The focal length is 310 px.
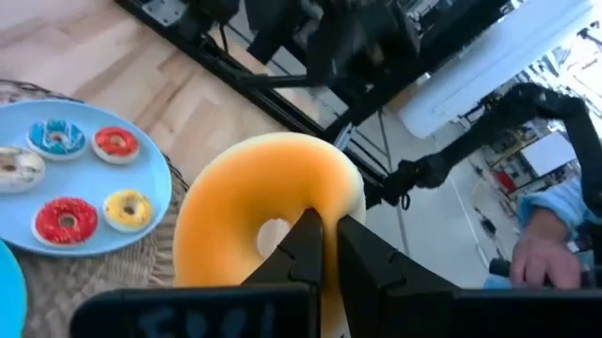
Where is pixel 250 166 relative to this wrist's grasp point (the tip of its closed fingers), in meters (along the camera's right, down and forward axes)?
(-0.030, -0.021, 0.006)

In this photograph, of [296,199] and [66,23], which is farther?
[66,23]

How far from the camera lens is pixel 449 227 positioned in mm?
3284

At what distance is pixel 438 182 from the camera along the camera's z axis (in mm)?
724

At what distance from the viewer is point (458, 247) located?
3.16 meters

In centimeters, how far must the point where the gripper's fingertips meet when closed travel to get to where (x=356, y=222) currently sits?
1.7

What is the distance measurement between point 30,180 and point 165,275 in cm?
15.6

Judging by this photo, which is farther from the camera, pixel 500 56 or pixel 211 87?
pixel 500 56

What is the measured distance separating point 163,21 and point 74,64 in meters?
0.20

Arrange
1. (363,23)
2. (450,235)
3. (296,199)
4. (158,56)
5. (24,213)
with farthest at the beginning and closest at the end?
(450,235) > (158,56) > (24,213) > (363,23) > (296,199)

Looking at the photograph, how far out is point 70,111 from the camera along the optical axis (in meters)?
0.34

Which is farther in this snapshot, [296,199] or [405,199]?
[405,199]

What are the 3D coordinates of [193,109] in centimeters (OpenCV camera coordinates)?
(-18.5, -10.4, 50.9)

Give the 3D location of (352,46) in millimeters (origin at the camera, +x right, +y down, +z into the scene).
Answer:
(30, -76, 184)

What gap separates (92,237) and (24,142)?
0.12 metres

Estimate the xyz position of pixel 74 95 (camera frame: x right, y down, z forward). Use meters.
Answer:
(-0.286, -0.095, 0.377)

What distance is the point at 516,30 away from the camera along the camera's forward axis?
3.12 m

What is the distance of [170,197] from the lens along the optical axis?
387 mm

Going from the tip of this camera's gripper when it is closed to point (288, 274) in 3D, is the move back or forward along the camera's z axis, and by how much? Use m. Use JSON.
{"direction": "back", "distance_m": 0.047}

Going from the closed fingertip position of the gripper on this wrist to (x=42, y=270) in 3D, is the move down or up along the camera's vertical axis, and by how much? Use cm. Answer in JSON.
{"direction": "down", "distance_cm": 6.9}

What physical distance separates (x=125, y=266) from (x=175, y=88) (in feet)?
1.01

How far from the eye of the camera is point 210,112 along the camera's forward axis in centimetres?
53.5

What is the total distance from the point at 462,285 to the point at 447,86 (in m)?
2.24

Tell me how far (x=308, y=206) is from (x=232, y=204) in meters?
0.03

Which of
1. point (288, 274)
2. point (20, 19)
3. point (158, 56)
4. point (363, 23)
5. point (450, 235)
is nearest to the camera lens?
point (288, 274)

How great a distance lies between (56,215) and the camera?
280mm

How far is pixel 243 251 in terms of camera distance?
11.7 cm
